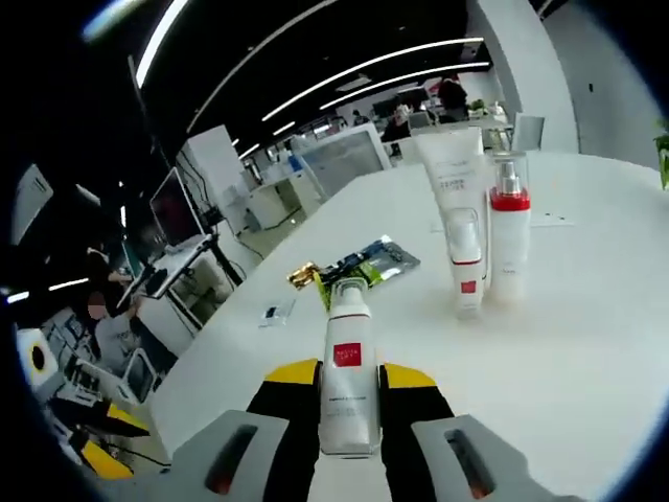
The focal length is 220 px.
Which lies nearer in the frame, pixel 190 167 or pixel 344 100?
pixel 190 167

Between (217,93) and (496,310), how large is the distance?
4.407m

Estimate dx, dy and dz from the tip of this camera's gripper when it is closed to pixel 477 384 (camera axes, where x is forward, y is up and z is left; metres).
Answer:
(0.026, -0.056, -0.107)

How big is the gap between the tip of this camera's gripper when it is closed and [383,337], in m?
0.125

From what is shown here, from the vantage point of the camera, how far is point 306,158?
1024mm

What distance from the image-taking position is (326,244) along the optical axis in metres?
0.509

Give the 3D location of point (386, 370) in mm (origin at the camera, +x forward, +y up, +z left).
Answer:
(95, -52, -18)

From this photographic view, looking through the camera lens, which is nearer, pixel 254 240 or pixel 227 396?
pixel 227 396

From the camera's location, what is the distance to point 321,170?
1.088 metres

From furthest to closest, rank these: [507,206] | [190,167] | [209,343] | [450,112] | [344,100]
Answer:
[344,100], [190,167], [450,112], [209,343], [507,206]

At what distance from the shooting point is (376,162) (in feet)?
3.397

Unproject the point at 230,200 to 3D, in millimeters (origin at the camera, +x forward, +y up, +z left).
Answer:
(3927, 1271, 2400)

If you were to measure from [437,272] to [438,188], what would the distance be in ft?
0.495

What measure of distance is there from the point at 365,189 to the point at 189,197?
592mm

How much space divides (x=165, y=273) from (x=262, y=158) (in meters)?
5.561

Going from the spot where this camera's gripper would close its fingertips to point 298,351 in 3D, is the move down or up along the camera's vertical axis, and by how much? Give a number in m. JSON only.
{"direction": "down", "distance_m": 0.064}

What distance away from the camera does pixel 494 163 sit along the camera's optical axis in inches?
5.50

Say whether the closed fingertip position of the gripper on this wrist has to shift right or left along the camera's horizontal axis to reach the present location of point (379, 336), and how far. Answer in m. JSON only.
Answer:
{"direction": "right", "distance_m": 0.026}

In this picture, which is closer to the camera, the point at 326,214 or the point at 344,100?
the point at 326,214

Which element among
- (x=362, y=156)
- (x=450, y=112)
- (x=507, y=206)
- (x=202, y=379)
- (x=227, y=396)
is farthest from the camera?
(x=450, y=112)

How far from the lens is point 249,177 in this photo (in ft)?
11.481

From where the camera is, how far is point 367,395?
88 millimetres

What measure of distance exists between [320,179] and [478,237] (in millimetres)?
1089

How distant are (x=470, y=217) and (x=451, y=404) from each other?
166mm

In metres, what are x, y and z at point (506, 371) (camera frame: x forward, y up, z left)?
(0.148, -0.102, -0.147)

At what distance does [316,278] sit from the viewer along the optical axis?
0.398 m

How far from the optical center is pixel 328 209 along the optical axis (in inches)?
28.71
